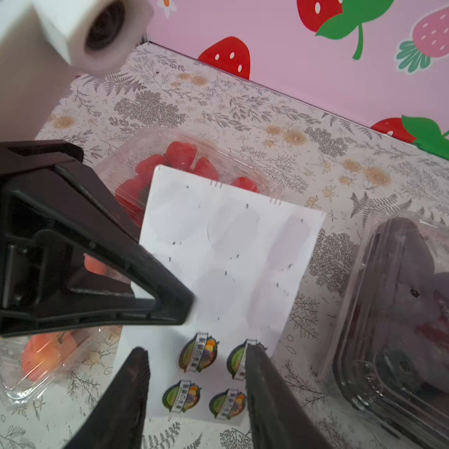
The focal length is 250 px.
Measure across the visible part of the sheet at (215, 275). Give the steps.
Actual span ~ 11.2 cm
Edge pixels: (174, 416), (241, 189)
Apparent span = sqrt((241 - 174)**2 + (416 - 189)**2) = 237 px
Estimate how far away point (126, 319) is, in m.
0.109
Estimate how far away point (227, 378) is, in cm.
12.2
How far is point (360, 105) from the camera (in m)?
0.504
